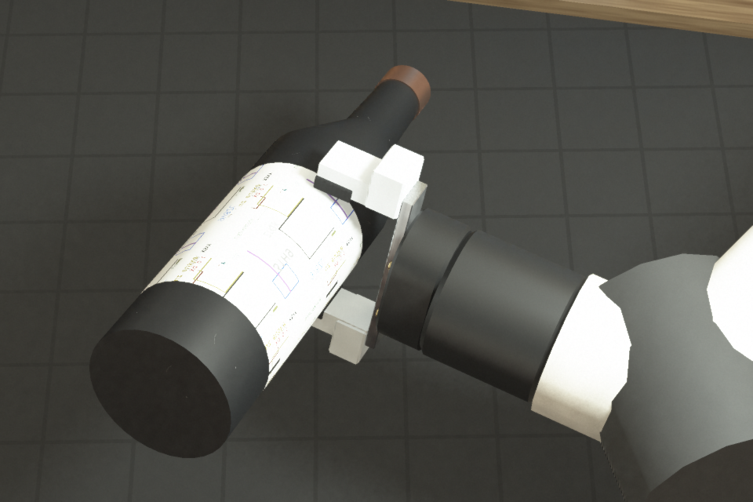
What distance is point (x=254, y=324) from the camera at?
It's about 853 mm away.
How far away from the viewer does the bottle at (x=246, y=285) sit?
861 mm, roughly.
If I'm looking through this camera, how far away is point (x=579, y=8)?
I'd say 1241 mm.
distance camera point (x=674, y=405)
862 mm or so.
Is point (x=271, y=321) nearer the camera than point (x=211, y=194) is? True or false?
True
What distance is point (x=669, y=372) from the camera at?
870 mm or so.
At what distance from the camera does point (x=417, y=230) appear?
915 mm.
